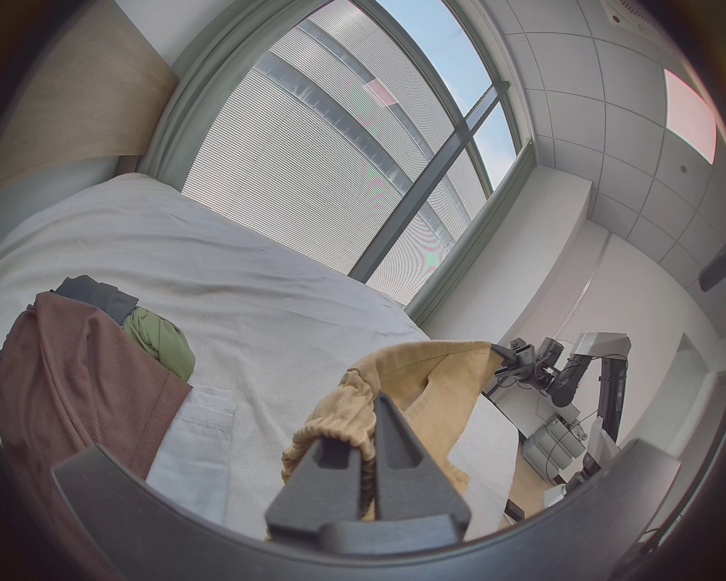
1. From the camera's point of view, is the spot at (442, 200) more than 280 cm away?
No
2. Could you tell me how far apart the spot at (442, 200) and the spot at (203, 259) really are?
178.1 cm
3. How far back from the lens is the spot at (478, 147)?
147.0 cm
